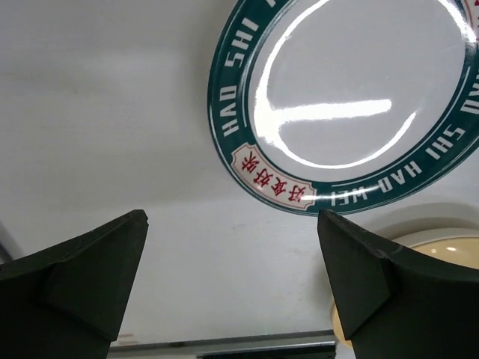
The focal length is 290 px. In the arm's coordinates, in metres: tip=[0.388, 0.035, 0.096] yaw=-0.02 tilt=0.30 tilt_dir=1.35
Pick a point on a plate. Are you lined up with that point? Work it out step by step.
Plate: pixel (343, 101)
Where the gripper would land: (227, 158)
Offset right in the image ≈ 0.079 m
Offset up in the image ≈ 0.033 m
Image right, in the arm's axes = (cos(yaw), sin(yaw)) = (cos(-0.02), sin(-0.02)) = (1.000, -0.020)
Image up, in the arm's axes = (-sin(yaw), cos(yaw)) = (0.020, 1.000)
Move = offset right × image right + offset up × image up = 0.079 × (1.000, -0.020) + 0.033 × (0.020, 1.000) = (0.080, 0.031) m
Target = tip + move = (0.388, 0.035) + (0.080, 0.031) = (0.468, 0.066) m
Length of the move = √(0.080² + 0.031²) = 0.086 m
Lined up (within 0.02 m)? 0.086 ≥ 0.02, so no
